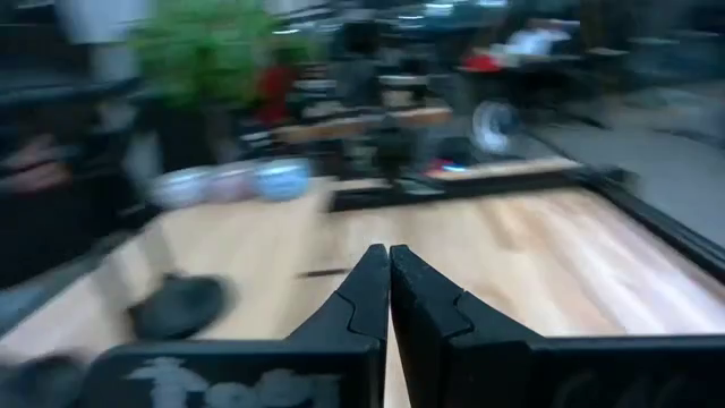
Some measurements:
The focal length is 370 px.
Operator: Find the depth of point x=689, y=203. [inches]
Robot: 88.4 inches.
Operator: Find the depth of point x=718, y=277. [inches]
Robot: 16.3 inches.
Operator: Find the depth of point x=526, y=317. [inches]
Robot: 15.9 inches.
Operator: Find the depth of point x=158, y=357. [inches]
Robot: 1.3 inches.
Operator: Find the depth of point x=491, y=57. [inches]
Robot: 146.8 inches.
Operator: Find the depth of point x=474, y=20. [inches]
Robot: 142.6 inches.
